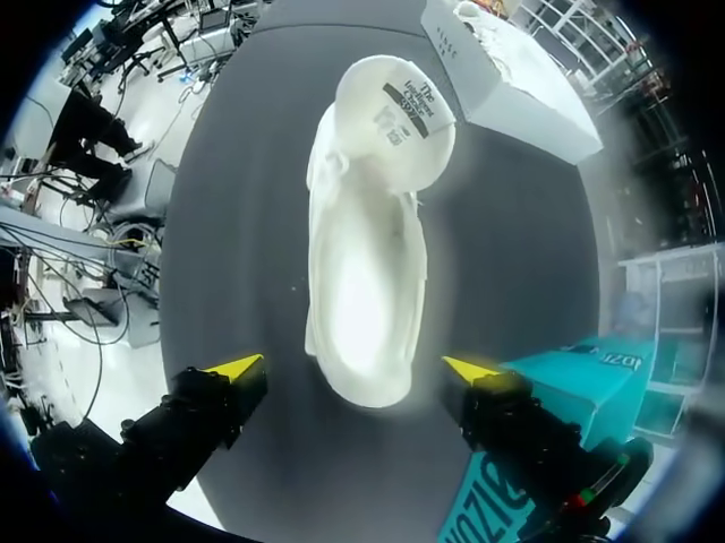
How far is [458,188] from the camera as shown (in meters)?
0.255

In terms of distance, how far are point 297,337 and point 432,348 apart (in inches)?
5.48

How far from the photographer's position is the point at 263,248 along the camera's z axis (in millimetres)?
229

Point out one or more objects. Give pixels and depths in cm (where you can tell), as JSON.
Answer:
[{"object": "teal shoebox", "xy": [566, 390]}, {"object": "shoe", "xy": [368, 250], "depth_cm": 15.6}]

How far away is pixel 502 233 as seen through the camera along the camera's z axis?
256 mm

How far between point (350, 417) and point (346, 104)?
10.65 inches

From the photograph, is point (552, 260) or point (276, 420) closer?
point (276, 420)

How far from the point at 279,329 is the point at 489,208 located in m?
0.280

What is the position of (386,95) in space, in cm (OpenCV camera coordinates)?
(1.7, -9.5, 10.1)

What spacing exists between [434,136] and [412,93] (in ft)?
0.081

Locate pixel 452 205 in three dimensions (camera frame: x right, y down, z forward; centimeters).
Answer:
(11.1, -8.0, 25.2)

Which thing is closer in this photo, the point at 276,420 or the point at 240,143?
the point at 276,420

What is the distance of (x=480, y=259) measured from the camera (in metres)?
0.249

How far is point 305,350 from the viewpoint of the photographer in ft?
0.735

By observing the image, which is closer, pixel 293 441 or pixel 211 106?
pixel 293 441

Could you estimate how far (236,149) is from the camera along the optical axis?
0.235 metres

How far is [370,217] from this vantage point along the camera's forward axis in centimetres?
15.5

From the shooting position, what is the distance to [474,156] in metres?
0.262
